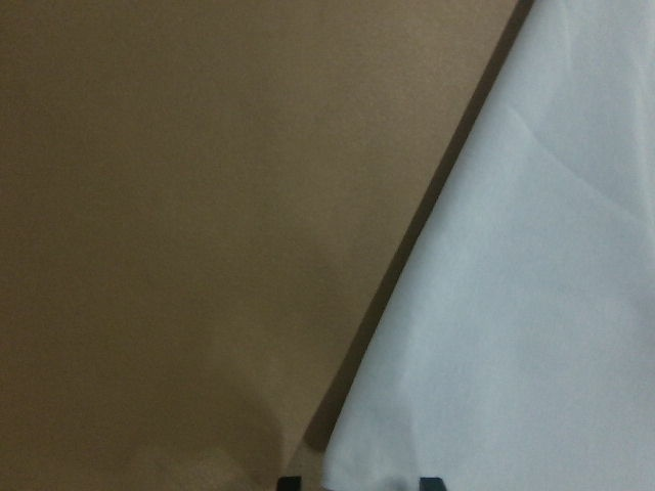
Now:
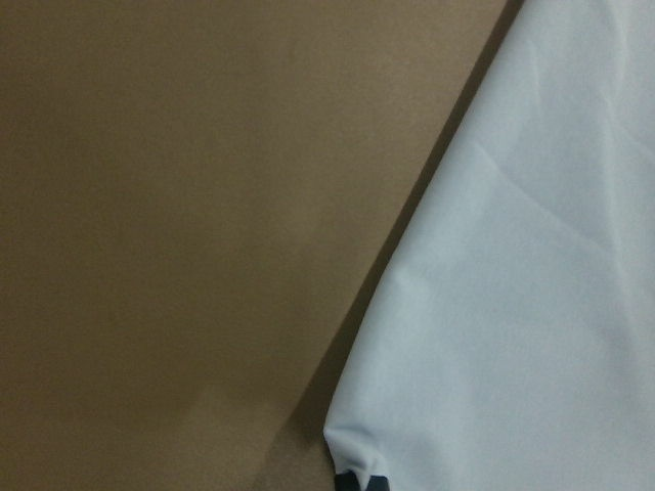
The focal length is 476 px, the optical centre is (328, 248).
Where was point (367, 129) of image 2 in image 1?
[396, 92]
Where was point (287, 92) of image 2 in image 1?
[314, 54]
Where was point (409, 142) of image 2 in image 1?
[439, 107]
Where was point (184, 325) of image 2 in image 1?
[214, 292]
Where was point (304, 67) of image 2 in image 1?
[331, 27]
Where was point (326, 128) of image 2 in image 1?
[355, 91]
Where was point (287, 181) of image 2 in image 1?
[315, 145]
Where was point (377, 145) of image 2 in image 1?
[406, 109]
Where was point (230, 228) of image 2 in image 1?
[259, 193]
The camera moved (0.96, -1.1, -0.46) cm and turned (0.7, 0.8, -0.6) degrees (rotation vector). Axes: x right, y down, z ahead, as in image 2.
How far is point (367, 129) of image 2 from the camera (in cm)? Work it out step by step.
Same point in image 1: (396, 92)
Lens distortion: small
With the camera's turn undone = (396, 92) rotated by (-0.7, -0.8, 0.6) degrees = (391, 99)
Shift in y = 99 - 129 = -30 px
Pixels from centre = 99 - 248 = -149 px
Depth = (focal length · move down - pixels from centre · move ahead) / shift = (476 · (-1.1) - (-149) · (-0.46)) / (-30) = (-523.6 - 68.54) / (-30) = -592.14 / (-30) = 19.7 cm
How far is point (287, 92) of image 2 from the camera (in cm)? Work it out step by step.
Same point in image 1: (314, 54)
Lens distortion: small
With the camera's turn undone = (314, 54) rotated by (-0.7, -0.8, 0.6) degrees = (309, 60)
Shift in y = 60 - 92 = -32 px
Pixels from centre = 60 - 248 = -188 px
Depth = (focal length · move down - pixels from centre · move ahead) / shift = (476 · (-1.1) - (-188) · (-0.46)) / (-32) = (-523.6 - 86.48) / (-32) = -610.08 / (-32) = 19.1 cm
